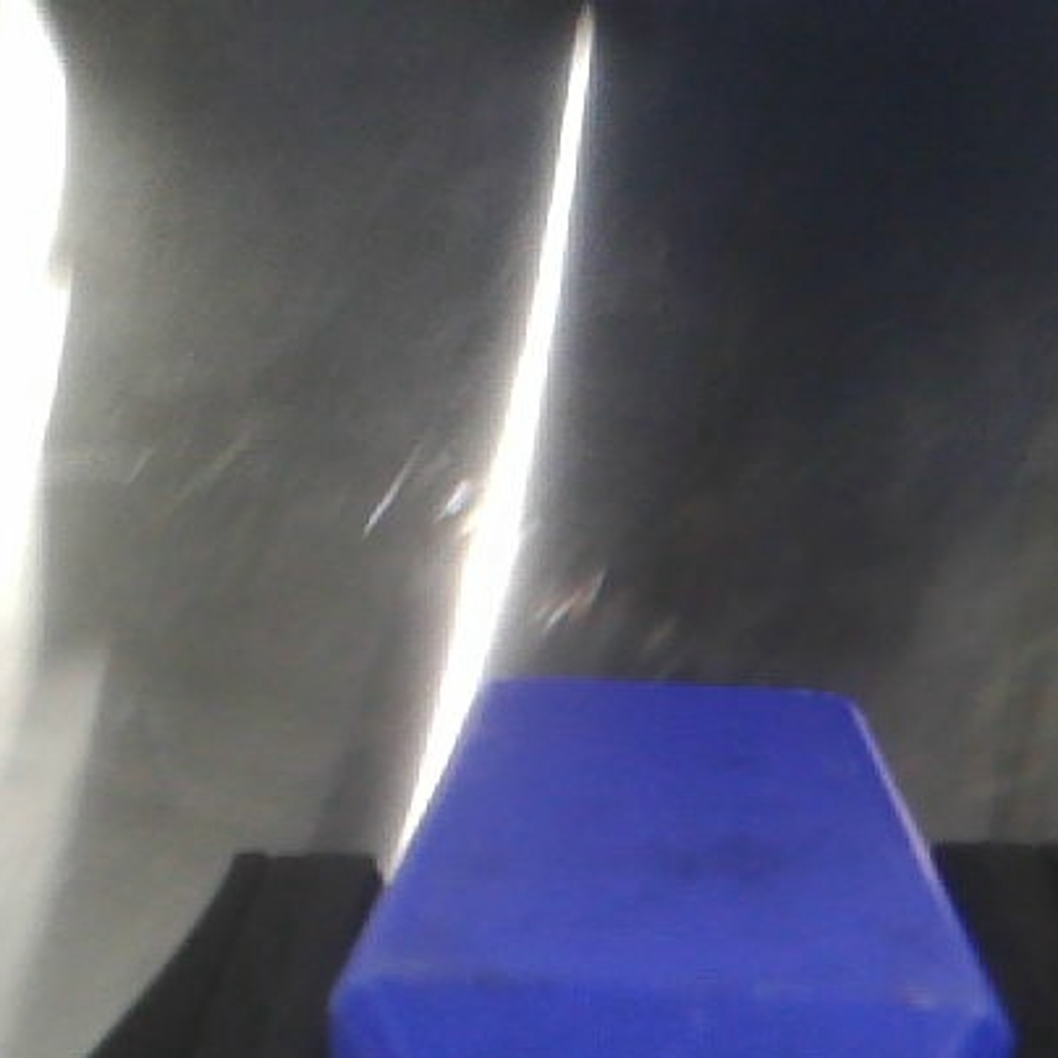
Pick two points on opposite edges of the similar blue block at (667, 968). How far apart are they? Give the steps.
Actual span: about 3.9 cm
Opposite edges: (346, 968), (978, 968)
Span in the image = 978 - 346 = 632 px
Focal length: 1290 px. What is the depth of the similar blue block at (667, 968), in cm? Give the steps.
Distance from the camera = focal length * actual span / span in the image = 1290 * 3.9 / 632 = 8.0 cm
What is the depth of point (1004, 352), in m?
0.256
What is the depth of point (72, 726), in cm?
24.4
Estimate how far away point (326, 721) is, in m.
0.241
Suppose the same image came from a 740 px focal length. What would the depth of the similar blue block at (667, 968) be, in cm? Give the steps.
Distance from the camera = focal length * actual span / span in the image = 740 * 3.9 / 632 = 4.6 cm
